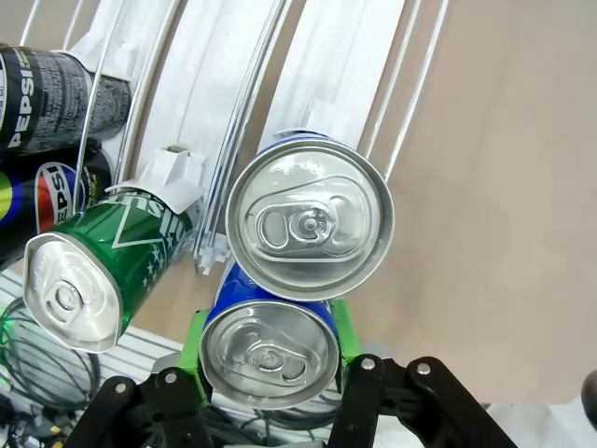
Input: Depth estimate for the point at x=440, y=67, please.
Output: I'd estimate 21.5 cm.
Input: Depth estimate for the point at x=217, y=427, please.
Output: I'd estimate 46.5 cm.
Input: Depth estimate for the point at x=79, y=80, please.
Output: I'd estimate 13.8 cm.
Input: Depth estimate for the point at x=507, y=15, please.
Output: I'd estimate 20.0 cm.
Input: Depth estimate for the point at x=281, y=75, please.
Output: I'd estimate 21.0 cm.
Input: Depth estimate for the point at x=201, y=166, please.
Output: I'd estimate 21.9 cm.
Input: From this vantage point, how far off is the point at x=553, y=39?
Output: Approximately 20.4 cm.
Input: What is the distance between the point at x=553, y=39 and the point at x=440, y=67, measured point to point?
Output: Straight line: 13.3 cm.
